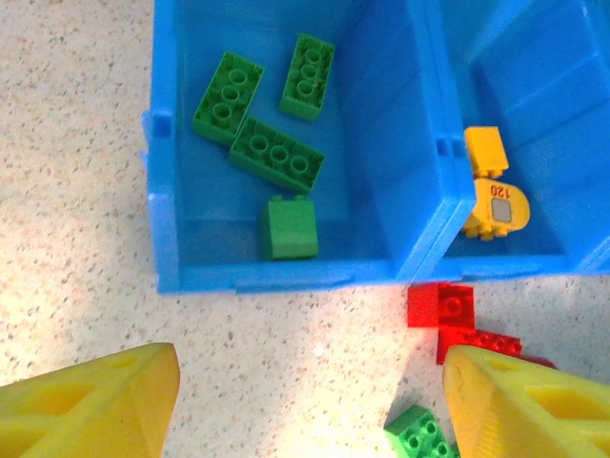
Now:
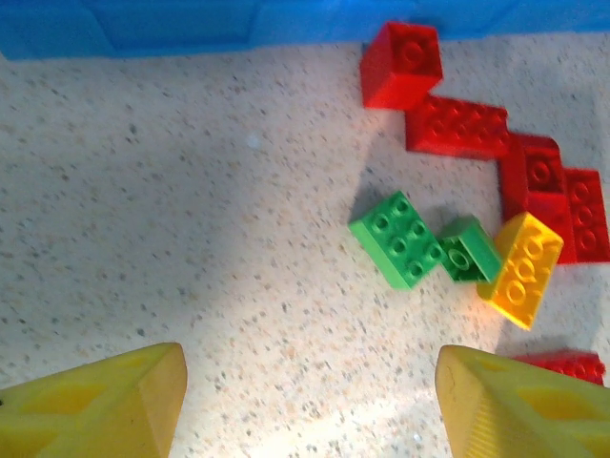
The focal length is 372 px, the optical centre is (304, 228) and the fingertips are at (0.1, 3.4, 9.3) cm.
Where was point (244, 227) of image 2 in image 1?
[302, 425]
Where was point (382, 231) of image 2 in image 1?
[413, 449]
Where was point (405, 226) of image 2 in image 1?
[431, 444]
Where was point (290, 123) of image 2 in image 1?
[348, 336]
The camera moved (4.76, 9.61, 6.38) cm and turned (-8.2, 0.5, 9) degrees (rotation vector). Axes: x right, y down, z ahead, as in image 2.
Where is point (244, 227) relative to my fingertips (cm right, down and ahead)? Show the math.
Same point in image 1: (302, 425)
Lens distortion: small
With the camera's turn undone = (302, 425) rotated by (8.2, -0.5, -9) degrees = (324, 360)
Disparity in y = 360 - 227 = 133 px
Pixels from centre = 360 - 228 = 132 px
Depth = (focal length * move down - pixels from centre * move ahead) / disparity = (372 * 9.61 - 132 * 6.38) / 133 = (3574.92 - 842.16) / 133 = 2732.76 / 133 = 20.5 cm
Right of the camera = (x - centre x) * depth / focal length = (244 - 304) * 20.5 / 372 = -3.3 cm
Down from the camera = (y - centre y) * depth / focal length = (227 - 228) * 20.5 / 372 = -0.1 cm
From the fingertips = (right, down, depth) - fingertips = (-3.3, -0.1, 20.5) - (0.1, 3.4, 9.3) = (-3.4, -3.5, 11.2) cm
Would closing now pinch that exact spot? no
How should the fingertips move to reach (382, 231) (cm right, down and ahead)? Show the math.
Same point in image 1: (413, 449)
Lens distortion: small
With the camera's turn undone = (413, 449) rotated by (8.2, -0.5, -9) degrees = (429, 364)
Disparity in y = 364 - 231 = 133 px
Pixels from centre = 364 - 228 = 136 px
Depth = (focal length * move down - pixels from centre * move ahead) / disparity = (372 * 9.61 - 136 * 6.38) / 133 = (3574.92 - 867.68) / 133 = 2707.24 / 133 = 20.4 cm
Right of the camera = (x - centre x) * depth / focal length = (382 - 304) * 20.4 / 372 = 4.3 cm
Down from the camera = (y - centre y) * depth / focal length = (231 - 228) * 20.4 / 372 = 0.2 cm
From the fingertips = (right, down, depth) - fingertips = (4.3, 0.2, 20.4) - (0.1, 3.4, 9.3) = (4.2, -3.2, 11.1) cm
Would closing now pinch that exact spot? no
